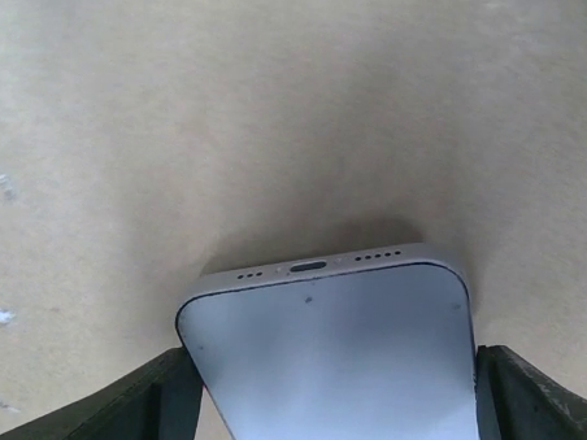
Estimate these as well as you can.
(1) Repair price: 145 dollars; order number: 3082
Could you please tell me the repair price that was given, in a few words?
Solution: 145 dollars
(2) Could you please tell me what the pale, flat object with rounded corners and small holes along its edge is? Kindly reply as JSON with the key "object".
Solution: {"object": "phone"}
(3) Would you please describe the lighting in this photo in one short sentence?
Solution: The lighting is soft, with a gentle shadow on the surface.
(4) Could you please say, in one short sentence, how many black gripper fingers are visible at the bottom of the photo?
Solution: There are two black gripper fingers visible.
